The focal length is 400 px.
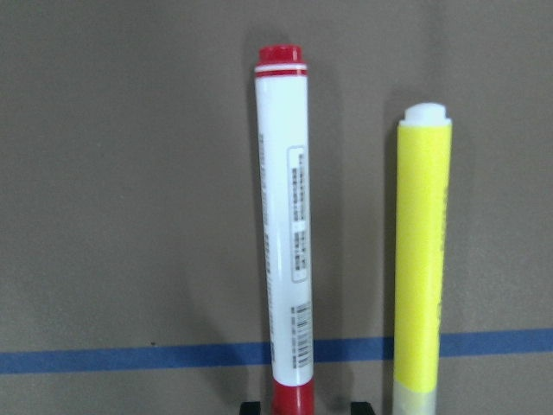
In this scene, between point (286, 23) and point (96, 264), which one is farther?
point (96, 264)

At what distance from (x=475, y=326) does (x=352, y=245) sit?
57mm

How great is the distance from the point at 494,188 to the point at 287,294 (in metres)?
0.079

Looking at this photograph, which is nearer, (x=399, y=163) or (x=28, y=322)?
(x=399, y=163)

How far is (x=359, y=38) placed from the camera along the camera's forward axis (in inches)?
4.91

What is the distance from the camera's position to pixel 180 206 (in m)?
0.142

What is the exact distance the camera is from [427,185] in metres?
0.125

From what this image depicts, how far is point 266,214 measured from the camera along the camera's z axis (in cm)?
13.1

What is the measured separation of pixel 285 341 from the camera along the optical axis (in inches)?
5.52

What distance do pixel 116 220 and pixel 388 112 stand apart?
102mm

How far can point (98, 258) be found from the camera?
149mm

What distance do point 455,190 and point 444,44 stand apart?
0.155 feet

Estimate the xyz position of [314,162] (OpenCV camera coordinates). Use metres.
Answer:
(0.013, -0.016, 0.136)

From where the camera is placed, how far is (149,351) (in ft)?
0.523

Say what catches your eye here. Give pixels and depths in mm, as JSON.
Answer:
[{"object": "yellow marker", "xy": [422, 259], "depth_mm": 132}, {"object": "red pen", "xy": [289, 233], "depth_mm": 129}]

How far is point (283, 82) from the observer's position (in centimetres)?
11.8

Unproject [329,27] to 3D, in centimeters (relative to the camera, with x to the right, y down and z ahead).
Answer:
(1.6, -5.6, 12.4)
